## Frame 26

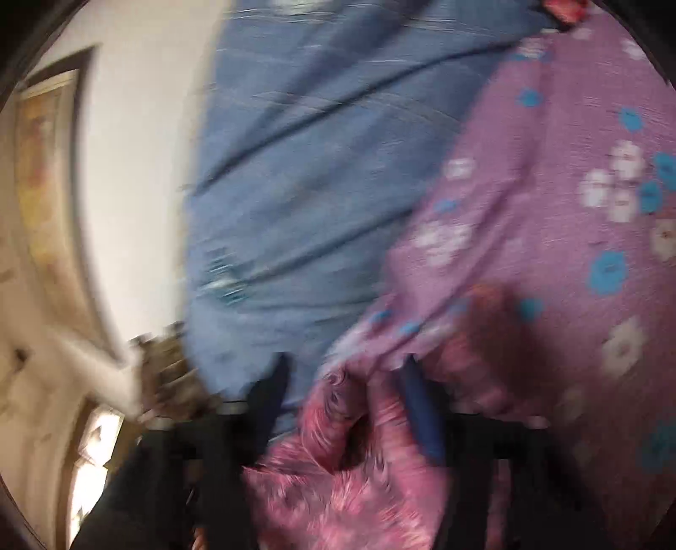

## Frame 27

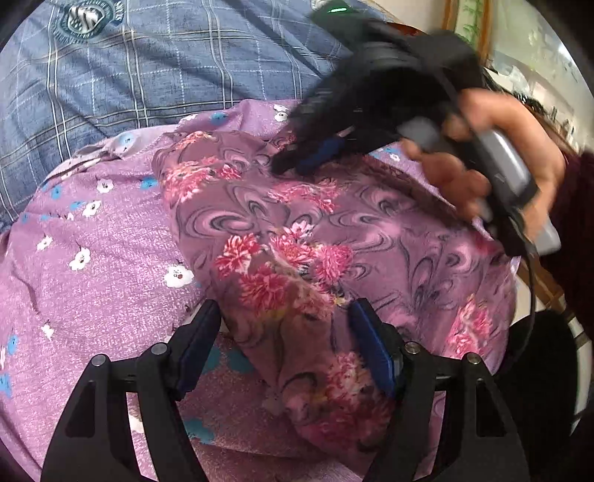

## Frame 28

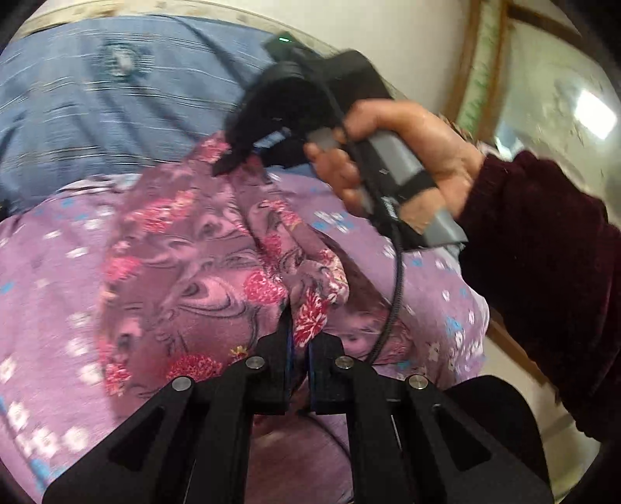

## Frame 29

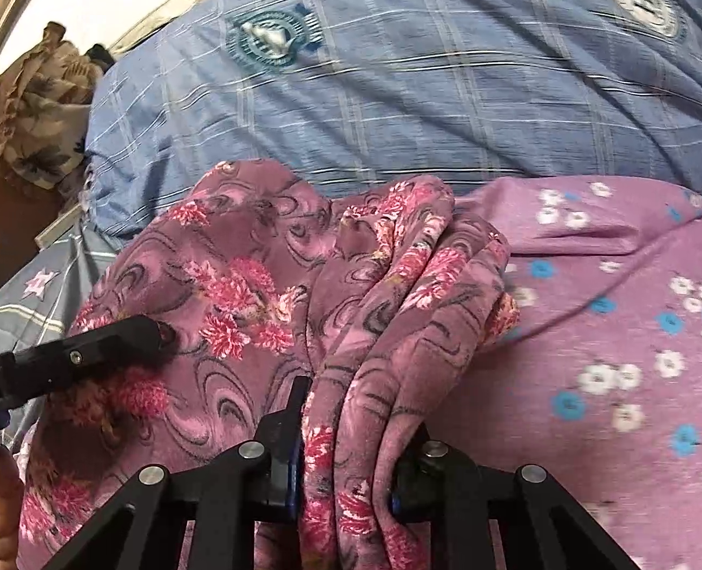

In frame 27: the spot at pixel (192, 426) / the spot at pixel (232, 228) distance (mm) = 103
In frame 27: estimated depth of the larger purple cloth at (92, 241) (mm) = 146
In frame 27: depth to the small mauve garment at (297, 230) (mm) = 132
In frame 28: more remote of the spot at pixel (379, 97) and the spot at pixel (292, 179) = spot at pixel (292, 179)
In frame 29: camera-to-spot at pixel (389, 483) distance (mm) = 69
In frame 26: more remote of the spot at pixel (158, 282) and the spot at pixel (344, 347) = spot at pixel (158, 282)
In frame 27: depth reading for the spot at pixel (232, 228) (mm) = 116
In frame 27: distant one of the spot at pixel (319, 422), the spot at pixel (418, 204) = spot at pixel (418, 204)
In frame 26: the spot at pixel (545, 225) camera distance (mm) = 132
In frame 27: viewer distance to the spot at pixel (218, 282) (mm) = 107
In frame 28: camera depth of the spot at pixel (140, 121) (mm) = 333
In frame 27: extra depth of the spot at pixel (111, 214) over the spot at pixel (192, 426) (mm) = 98
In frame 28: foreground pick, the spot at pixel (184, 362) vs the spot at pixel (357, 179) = spot at pixel (184, 362)
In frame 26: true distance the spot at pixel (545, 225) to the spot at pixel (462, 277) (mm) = 85
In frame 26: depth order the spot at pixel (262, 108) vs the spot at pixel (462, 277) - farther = spot at pixel (262, 108)
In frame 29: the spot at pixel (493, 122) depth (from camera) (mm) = 322
